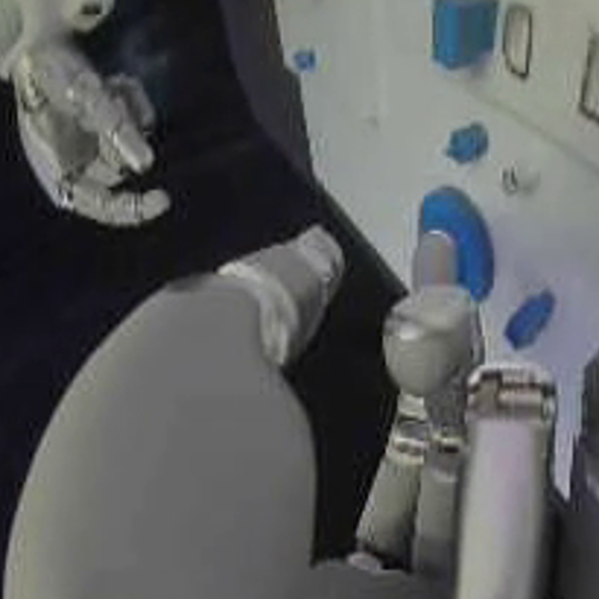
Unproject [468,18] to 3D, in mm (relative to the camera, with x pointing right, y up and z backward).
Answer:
(60, 83, -126)

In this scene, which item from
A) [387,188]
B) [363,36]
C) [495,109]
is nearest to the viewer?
[495,109]

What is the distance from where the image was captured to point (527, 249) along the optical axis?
17.1 centimetres

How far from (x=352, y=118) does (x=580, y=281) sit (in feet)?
0.570

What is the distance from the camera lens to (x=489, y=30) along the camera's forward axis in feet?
0.431

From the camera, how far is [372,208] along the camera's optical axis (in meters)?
0.300

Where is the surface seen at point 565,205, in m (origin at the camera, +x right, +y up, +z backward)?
(0.108, 0.033, -0.141)

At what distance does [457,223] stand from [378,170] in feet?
0.285

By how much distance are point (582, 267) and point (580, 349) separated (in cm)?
3.9

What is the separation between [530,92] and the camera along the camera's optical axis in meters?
0.130

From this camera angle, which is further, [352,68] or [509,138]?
[352,68]

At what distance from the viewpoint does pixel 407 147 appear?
0.226m

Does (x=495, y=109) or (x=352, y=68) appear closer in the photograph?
(x=495, y=109)

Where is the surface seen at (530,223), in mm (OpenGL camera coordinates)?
(104, 29, -163)

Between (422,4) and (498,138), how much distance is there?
0.061 m

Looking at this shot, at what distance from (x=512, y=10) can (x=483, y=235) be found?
0.302 ft

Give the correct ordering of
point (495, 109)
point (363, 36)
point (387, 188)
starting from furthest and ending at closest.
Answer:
point (387, 188)
point (363, 36)
point (495, 109)

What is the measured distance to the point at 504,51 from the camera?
133 mm

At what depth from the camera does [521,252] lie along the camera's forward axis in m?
0.176

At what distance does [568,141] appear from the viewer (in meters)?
0.124

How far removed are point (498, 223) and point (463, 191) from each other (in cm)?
2.4

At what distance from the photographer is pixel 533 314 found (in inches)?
6.43
